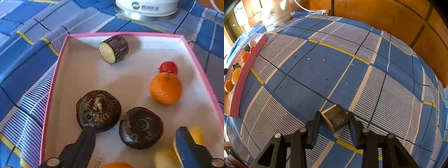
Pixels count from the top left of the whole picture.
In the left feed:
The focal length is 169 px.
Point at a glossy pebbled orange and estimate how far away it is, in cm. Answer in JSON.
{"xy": [165, 88], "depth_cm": 18.5}
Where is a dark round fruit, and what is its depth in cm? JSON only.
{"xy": [140, 127], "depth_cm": 15.8}
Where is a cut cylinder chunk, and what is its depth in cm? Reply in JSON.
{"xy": [114, 49], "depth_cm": 22.0}
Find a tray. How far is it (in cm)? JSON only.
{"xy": [207, 82], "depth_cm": 20.1}
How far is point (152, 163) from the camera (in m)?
0.158
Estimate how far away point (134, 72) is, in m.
0.236
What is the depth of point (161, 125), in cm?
16.6
